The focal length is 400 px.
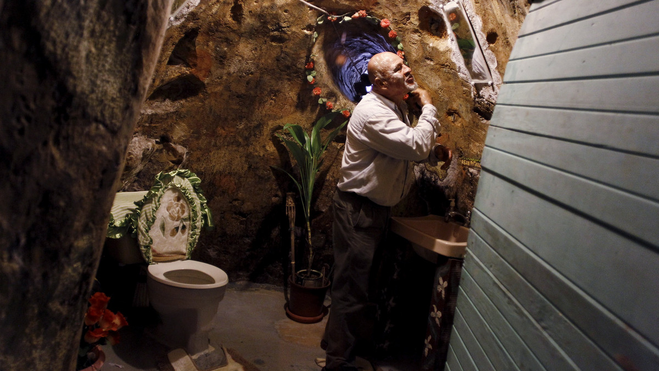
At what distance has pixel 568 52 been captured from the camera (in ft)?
3.51

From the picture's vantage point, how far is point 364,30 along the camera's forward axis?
389 cm

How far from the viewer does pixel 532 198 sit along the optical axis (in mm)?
1116

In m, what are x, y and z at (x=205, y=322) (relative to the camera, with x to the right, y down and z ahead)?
(-0.84, 0.93, 2.71)

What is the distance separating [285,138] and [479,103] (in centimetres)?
171

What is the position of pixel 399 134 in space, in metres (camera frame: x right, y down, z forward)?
(0.43, -0.31, 2.44)

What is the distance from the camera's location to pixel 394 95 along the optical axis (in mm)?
2754

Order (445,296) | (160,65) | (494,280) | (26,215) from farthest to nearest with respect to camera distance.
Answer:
(160,65)
(445,296)
(494,280)
(26,215)

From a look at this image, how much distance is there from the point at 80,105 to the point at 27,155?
146 millimetres

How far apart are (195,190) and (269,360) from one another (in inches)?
54.0

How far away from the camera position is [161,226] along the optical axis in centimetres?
284

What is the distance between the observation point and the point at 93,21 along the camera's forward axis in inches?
33.8

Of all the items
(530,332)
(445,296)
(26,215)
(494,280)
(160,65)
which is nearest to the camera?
(26,215)

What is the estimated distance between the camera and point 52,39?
2.69 ft

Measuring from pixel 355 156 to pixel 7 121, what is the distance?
2055 millimetres

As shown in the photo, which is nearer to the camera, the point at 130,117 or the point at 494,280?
the point at 130,117

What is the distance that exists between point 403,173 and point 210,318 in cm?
164

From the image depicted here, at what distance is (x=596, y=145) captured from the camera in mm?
911

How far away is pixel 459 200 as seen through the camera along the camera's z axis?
3279mm

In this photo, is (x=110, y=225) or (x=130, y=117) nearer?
(x=130, y=117)

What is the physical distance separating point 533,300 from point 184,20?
3.43m

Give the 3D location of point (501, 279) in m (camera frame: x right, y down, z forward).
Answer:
(0.52, 0.29, 1.22)
